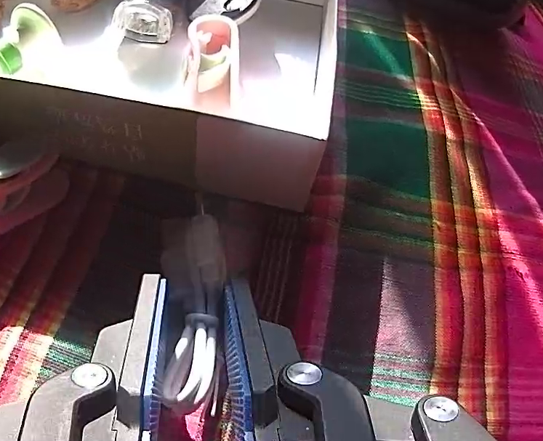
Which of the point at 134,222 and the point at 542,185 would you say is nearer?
the point at 134,222

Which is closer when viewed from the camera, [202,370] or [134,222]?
[202,370]

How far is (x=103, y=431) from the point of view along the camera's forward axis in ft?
0.227

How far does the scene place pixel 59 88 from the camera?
0.121 meters

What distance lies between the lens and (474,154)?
0.608 feet

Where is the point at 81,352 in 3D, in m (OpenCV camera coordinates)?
(-0.053, 0.039, 0.116)

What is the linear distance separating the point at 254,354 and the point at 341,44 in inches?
7.08

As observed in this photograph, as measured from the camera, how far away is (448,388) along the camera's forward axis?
126 millimetres

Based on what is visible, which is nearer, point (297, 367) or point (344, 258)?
point (297, 367)

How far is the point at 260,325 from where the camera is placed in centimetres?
10.0

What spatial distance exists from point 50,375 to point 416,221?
0.132m

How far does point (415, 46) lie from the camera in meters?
0.228

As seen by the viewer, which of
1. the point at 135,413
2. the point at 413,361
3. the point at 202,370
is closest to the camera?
the point at 135,413

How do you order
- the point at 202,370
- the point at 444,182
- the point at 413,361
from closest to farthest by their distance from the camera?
the point at 202,370, the point at 413,361, the point at 444,182

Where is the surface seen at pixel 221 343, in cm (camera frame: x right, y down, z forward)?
(-1.2, 3.2, 11.3)

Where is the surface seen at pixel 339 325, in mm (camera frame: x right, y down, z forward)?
(21, 32, 134)

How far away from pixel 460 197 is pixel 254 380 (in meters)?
0.125

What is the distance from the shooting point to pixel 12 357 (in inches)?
4.32

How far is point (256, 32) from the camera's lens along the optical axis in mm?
208

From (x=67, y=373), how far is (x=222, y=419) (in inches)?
1.99

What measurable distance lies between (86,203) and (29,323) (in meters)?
0.047

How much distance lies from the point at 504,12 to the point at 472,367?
222 mm

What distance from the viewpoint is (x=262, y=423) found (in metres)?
0.076
